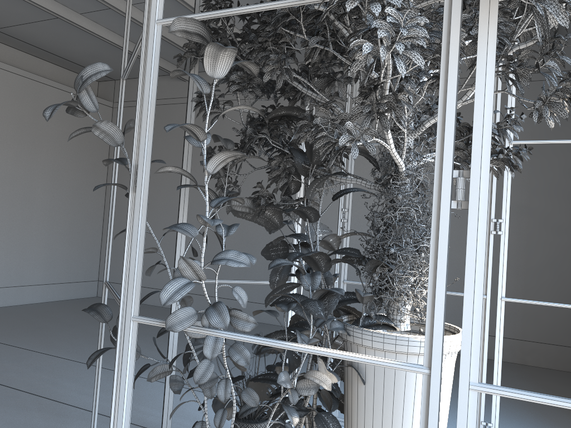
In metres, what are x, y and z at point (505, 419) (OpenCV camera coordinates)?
(1.93, 1.80, 4.33)

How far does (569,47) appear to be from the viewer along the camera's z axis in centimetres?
648

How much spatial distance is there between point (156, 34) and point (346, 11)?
80cm

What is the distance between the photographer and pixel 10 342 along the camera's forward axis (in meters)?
5.77

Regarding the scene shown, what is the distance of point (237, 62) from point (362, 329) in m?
1.24

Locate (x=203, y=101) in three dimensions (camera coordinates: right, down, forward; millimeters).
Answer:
(-435, -599, 2634)

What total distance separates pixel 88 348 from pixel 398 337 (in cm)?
474

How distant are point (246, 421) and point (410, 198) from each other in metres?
1.61

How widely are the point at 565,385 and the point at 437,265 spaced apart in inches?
209

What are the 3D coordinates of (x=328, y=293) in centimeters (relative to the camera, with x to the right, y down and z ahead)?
(18, 33, 205)

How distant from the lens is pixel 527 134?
6.62 meters

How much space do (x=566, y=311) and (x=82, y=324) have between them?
257 inches

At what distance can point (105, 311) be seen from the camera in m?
2.29

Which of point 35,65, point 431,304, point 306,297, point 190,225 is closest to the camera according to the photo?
point 431,304

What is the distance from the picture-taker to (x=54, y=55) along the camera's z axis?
8.65 m

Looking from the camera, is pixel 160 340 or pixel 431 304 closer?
pixel 431 304

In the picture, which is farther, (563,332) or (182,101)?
(182,101)

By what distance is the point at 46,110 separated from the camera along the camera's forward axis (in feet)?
6.23

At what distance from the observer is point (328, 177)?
247 centimetres

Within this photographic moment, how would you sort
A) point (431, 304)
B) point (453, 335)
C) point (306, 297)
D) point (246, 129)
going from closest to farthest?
point (431, 304) → point (453, 335) → point (306, 297) → point (246, 129)

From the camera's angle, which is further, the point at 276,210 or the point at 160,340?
the point at 160,340

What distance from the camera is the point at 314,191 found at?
8.45ft

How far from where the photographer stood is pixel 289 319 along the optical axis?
10.8ft
